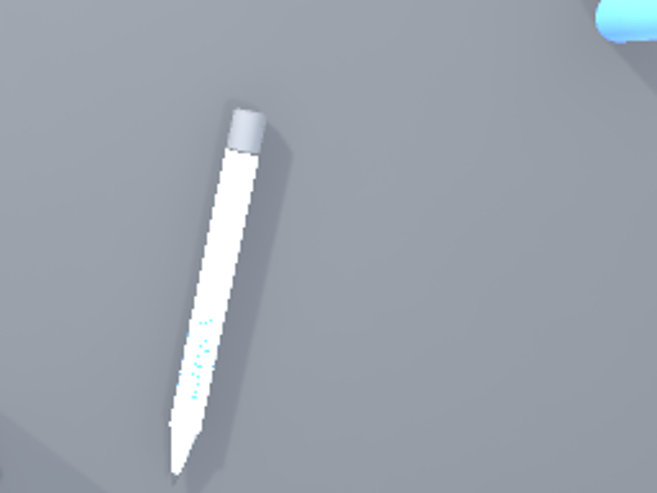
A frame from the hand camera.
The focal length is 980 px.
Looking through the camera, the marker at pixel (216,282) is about 35.3 centimetres away.
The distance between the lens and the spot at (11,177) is 34.9 centimetres.
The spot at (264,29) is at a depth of 35.1 centimetres.
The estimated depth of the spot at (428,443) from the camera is 38.6 centimetres.
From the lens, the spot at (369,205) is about 36.7 centimetres away.
